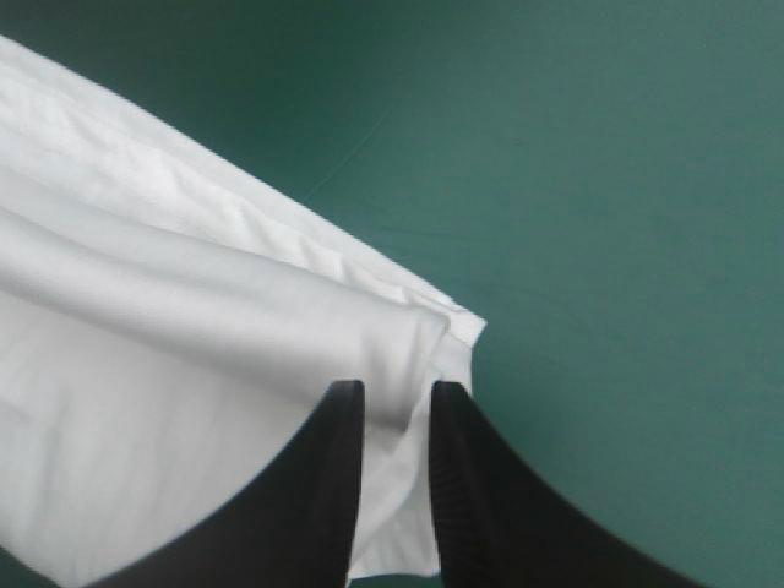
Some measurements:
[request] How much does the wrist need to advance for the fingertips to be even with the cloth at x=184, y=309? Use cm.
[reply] That'd be 8.9 cm.
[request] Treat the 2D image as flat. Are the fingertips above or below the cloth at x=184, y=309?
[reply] The fingertips appear below the cloth at x=184, y=309 in the 2D image.
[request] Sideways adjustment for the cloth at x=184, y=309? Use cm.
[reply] My estimate is 7.3 cm to the left.
